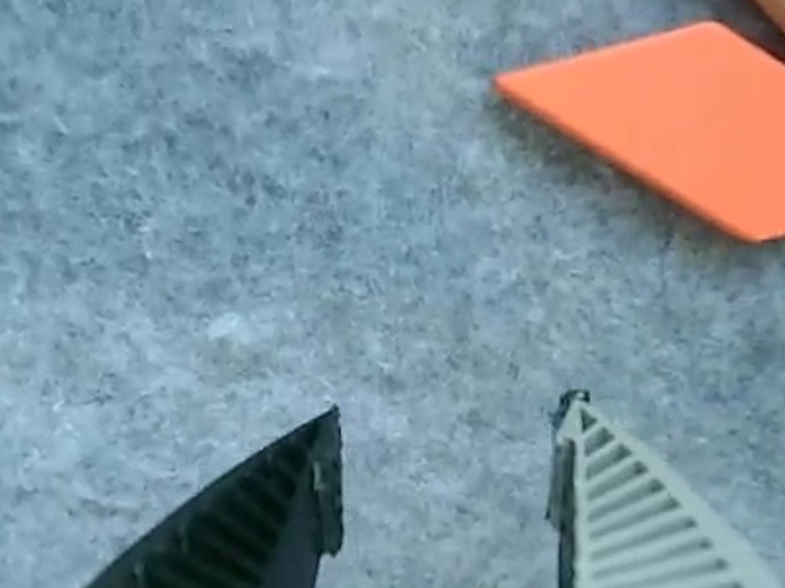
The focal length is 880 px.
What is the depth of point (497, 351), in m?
0.15
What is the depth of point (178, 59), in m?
0.14
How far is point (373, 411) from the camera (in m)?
0.15
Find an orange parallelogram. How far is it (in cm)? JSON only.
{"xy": [729, 129], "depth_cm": 13.5}
